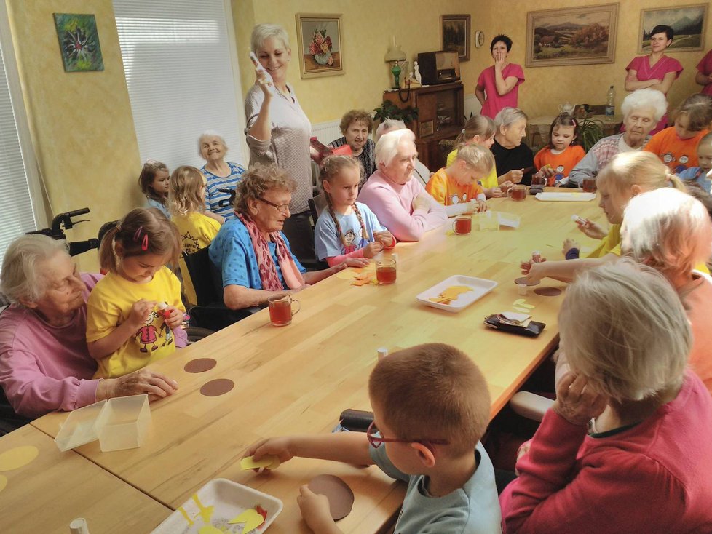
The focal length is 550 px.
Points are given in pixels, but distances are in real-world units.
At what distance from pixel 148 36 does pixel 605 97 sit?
6.02 metres

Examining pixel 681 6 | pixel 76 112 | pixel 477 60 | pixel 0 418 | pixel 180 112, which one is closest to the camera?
pixel 0 418

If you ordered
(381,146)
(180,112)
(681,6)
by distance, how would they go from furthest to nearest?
(681,6)
(180,112)
(381,146)

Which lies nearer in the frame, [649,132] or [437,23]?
[649,132]

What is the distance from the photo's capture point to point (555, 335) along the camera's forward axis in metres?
1.83

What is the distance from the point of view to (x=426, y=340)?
1820 mm

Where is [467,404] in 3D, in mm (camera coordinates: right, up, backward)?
(201, -250, -1002)

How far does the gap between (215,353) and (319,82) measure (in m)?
4.43

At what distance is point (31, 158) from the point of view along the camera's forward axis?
12.5ft

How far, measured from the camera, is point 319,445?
1283 millimetres

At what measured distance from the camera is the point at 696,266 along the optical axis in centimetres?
176

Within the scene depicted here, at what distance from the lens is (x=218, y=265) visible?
251 centimetres

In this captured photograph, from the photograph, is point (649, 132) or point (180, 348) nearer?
point (180, 348)

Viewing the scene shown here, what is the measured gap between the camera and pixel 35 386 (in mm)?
1546

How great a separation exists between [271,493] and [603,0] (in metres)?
8.11

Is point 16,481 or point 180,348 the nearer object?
point 16,481

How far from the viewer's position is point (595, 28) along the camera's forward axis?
744 cm

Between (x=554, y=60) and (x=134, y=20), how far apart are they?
5867mm

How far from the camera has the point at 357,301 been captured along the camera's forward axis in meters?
2.19

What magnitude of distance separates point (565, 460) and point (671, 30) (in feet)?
21.9

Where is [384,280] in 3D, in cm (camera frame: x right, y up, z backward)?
(12, -6, -233)

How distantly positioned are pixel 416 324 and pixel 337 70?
454 centimetres

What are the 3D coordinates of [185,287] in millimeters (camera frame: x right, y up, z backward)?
(-909, -110, -2939)
